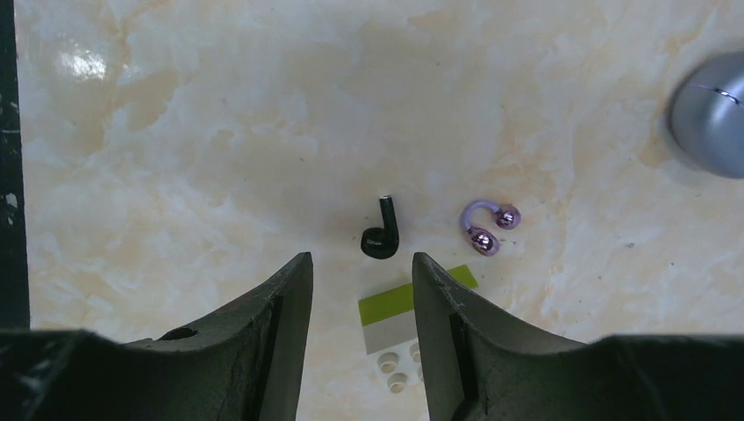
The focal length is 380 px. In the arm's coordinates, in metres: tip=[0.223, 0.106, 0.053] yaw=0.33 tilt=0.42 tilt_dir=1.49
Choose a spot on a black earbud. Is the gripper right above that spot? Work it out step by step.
Black earbud: pixel (381, 239)
Going straight down, the gripper lands at: (348, 216)
Error right in the picture ~ 0.014 m
Error up in the picture ~ -0.010 m
Picture right, in the arm's axes = (cos(yaw), sin(yaw)) = (cos(0.33), sin(0.33)) = (0.946, 0.324)
Picture up, in the arm's axes = (-sin(yaw), cos(yaw)) = (-0.324, 0.946)
Move = error right * picture right + error up * picture up = 0.014 * (0.946, 0.324) + (-0.010) * (-0.324, 0.946) = (0.016, -0.005) m
Goal = tip + move = (0.223, 0.106) + (0.016, -0.005) = (0.239, 0.101) m
Length of the move = sqrt(0.016**2 + (-0.005)**2) = 0.017 m
Lined up (within 0.02 m)? 0.017 < 0.02, so yes
